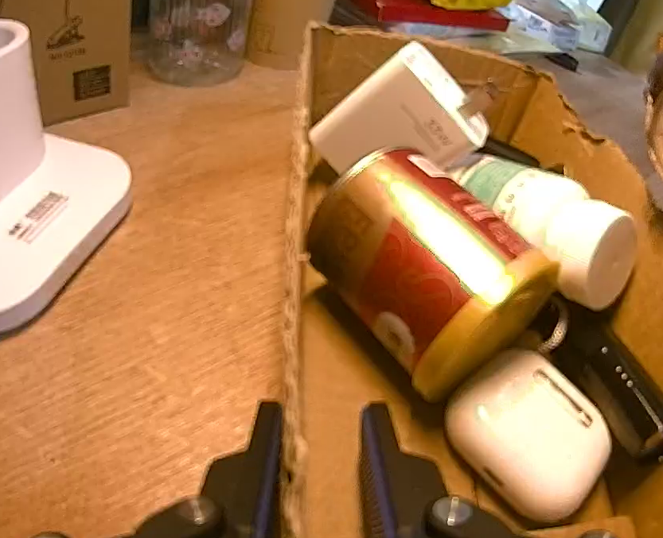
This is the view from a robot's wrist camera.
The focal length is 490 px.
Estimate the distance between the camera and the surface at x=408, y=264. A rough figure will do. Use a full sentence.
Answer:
Measured from the camera, the surface at x=408, y=264 is 13 centimeters away.
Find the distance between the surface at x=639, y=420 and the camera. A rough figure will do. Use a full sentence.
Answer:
Relative to the camera, the surface at x=639, y=420 sits at a depth of 12 centimeters.
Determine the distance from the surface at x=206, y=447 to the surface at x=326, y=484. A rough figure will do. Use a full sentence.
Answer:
The surface at x=206, y=447 and the surface at x=326, y=484 are 4 centimeters apart.
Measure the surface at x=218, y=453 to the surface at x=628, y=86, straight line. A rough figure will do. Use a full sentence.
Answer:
The estimated distance from the surface at x=628, y=86 to the surface at x=218, y=453 is 65 centimeters.
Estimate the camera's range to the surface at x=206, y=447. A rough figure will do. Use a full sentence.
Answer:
The surface at x=206, y=447 has a depth from the camera of 13 centimeters.
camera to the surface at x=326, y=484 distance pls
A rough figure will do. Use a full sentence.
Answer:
From the look of it, the surface at x=326, y=484 is 13 centimeters from the camera.
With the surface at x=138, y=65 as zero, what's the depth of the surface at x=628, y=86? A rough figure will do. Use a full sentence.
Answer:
In this image, the surface at x=628, y=86 is behind the surface at x=138, y=65 by roughly 23 centimeters.
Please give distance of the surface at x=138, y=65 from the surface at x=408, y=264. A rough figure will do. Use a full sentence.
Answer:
The estimated distance from the surface at x=408, y=264 to the surface at x=138, y=65 is 26 centimeters.
